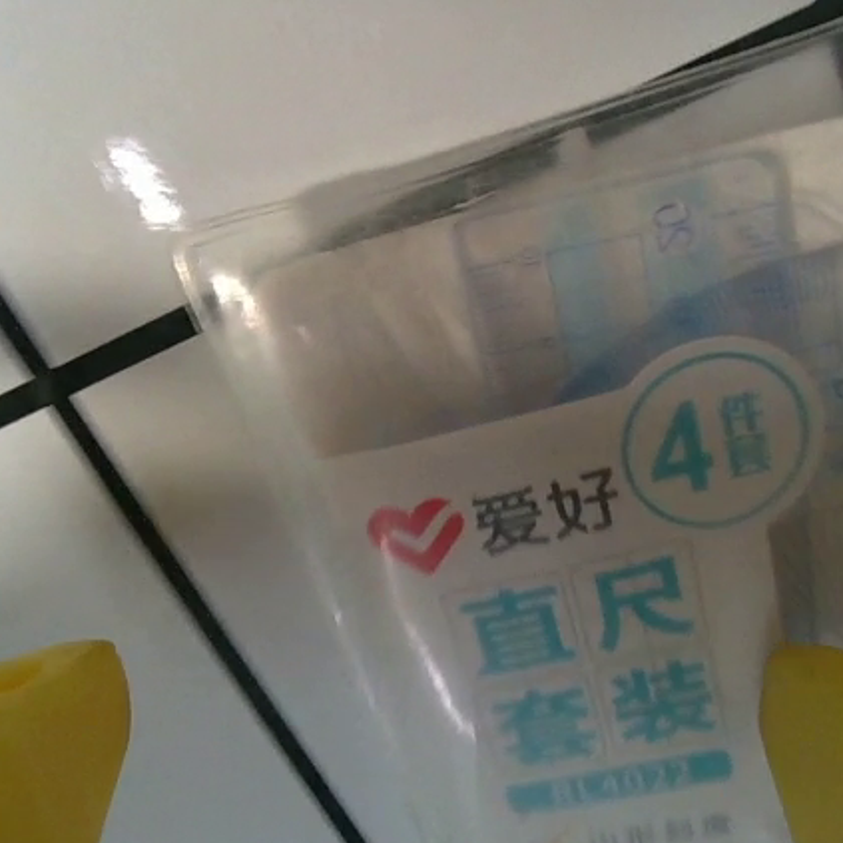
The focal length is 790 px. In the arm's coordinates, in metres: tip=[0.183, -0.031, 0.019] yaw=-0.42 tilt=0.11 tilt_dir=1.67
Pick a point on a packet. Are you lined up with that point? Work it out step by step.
Packet: pixel (592, 572)
Where the gripper would land: (444, 615)
Offset right in the image: about 0.020 m
Offset up in the image: about 0.007 m
Image right, in the arm's axes = (cos(yaw), sin(yaw)) = (cos(-0.42), sin(-0.42)) = (0.913, -0.408)
Image up, in the arm's axes = (-sin(yaw), cos(yaw)) = (0.408, 0.913)
Move = offset right * image right + offset up * image up = 0.020 * (0.913, -0.408) + 0.007 * (0.408, 0.913) = (0.021, -0.002) m
Goal = tip + move = (0.183, -0.031) + (0.021, -0.002) = (0.204, -0.033) m
Distance to move = sqrt(0.021^2 + (-0.002)^2) = 0.021 m
Lined up (within 0.02 m)? 0.021 >= 0.02, so no
